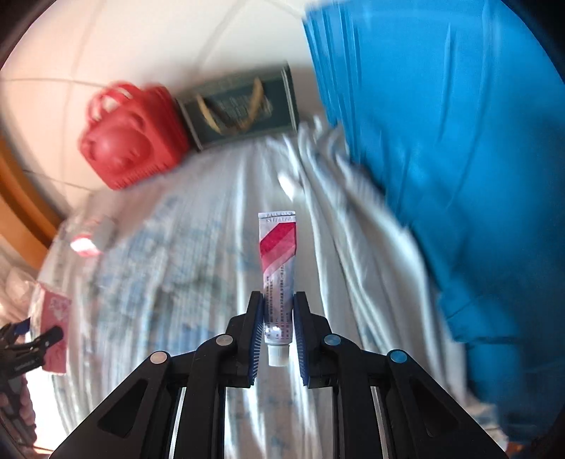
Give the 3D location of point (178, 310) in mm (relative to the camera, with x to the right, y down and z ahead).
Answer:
(-139, 97, 271)

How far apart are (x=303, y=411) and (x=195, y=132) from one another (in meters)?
0.599

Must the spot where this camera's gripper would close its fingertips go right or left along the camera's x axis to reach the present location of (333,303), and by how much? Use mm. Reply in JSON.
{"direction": "right", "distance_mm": 61}

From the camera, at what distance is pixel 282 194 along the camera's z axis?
1.199ft

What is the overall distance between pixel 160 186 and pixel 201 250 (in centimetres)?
28.1

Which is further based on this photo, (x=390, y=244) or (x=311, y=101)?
(x=311, y=101)

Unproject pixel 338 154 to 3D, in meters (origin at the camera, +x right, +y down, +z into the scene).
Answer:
(0.117, -0.168, 0.389)

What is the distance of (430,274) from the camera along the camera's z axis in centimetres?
20.7

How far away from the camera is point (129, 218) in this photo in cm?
43.6

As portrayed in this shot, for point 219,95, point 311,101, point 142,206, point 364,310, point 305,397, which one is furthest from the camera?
point 311,101

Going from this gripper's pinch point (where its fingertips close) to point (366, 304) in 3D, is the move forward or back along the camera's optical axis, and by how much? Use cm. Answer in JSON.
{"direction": "forward", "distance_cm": 9.1}

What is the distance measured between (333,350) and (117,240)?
0.507 metres

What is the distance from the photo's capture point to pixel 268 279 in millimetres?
115

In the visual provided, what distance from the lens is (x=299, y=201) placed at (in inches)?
13.48

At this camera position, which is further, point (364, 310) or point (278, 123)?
point (278, 123)

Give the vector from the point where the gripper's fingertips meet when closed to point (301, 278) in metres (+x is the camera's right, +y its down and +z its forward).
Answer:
(0.027, 0.009, 0.131)

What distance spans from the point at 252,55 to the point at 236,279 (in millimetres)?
589

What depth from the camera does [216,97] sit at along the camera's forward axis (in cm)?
40.8

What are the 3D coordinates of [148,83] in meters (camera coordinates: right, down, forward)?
(-0.381, -0.462, 0.428)

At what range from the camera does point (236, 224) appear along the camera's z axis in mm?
346

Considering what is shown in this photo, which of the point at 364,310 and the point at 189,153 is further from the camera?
the point at 189,153

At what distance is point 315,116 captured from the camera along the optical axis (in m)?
0.517

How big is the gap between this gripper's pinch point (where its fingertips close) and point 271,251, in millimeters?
33

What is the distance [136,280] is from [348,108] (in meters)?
0.429

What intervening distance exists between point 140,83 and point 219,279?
624 mm

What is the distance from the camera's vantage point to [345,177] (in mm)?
329

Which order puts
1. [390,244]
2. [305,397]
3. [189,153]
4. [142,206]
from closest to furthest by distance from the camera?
1. [305,397]
2. [390,244]
3. [142,206]
4. [189,153]
